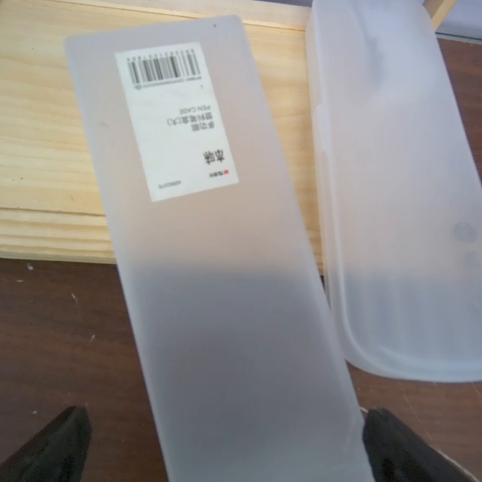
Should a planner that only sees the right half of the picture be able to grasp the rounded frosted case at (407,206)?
yes
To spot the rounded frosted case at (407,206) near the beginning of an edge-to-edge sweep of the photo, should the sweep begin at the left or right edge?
right
